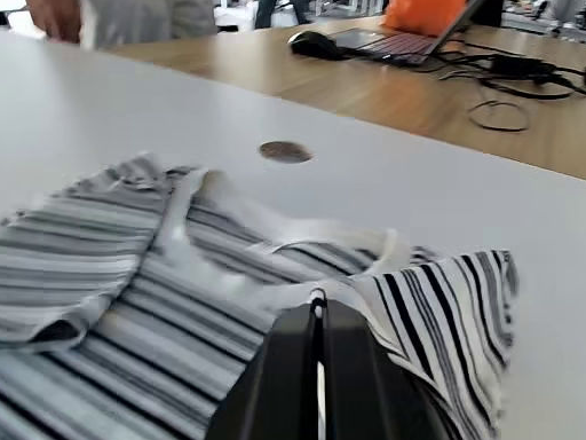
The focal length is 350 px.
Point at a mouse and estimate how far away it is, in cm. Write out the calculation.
Position in the image: (307, 44)
Opposite edges: (290, 39), (340, 49)
Apparent span = √((340 − 290)² + (49 − 39)²) = 51 px
Real span ≈ 9.1 cm
Depth = focal length × real span ÷ apparent span = 350 × 9.1 ÷ 51 = 62.5 cm
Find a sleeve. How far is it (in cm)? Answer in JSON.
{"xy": [50, 267], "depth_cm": 16.2}
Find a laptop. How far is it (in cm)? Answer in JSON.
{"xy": [411, 49], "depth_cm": 68.5}
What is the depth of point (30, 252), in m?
0.166
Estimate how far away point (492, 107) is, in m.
0.480
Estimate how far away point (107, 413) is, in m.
0.120
